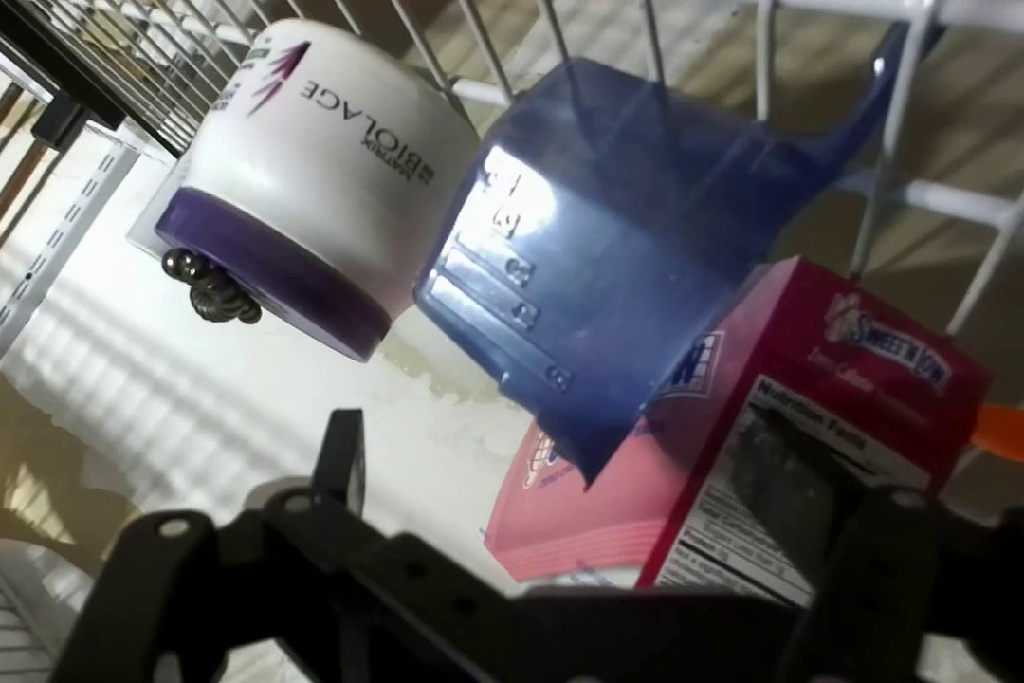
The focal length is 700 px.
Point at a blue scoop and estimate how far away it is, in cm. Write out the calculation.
Location: (630, 197)
Edge pixels: (538, 84), (758, 263)
Size in the image = sqrt((758 - 538)^2 + (263 - 84)^2) = 284 px
Physical size ≈ 6.6 cm
Depth = focal length * physical size / size in the image = 700 * 6.6 / 284 = 16.3 cm
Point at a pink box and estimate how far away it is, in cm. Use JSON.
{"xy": [816, 354], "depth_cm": 18.9}
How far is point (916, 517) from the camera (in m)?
0.110
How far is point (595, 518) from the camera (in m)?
0.219
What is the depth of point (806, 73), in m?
0.445
